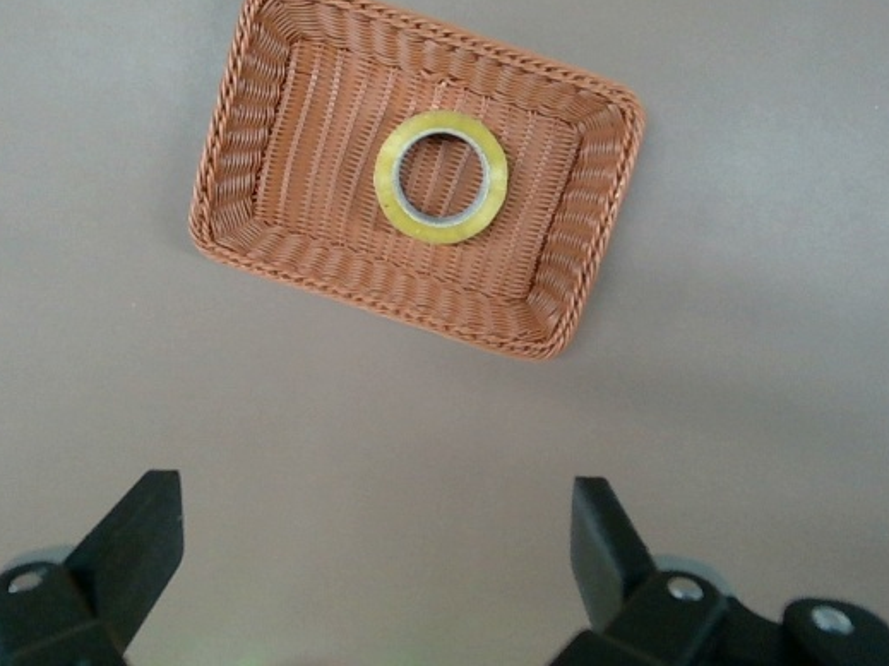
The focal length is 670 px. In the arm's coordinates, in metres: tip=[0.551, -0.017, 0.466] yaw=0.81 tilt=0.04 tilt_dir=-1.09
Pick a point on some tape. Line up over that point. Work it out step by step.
Tape: at (411, 221)
Spot straight below the gripper: (414, 268)
Gap right in the image ≈ 0.000 m
Gap up in the image ≈ 0.048 m
Image right, in the arm's axes = (cos(yaw), sin(yaw)) = (cos(0.81), sin(0.81)) = (0.689, 0.724)
Image up, in the arm's axes = (-sin(yaw), cos(yaw)) = (-0.724, 0.689)
Move = gap right × image right + gap up × image up = 0.000 × (0.689, 0.724) + 0.048 × (-0.724, 0.689) = (-0.035, 0.033) m
Target = tip + move = (0.551, -0.017) + (-0.035, 0.033) = (0.516, 0.016) m
Distance to move = √((-0.035)² + 0.033²) = 0.048 m
Lined up already (within 0.02 m)? 0.048 ≥ 0.02, so no
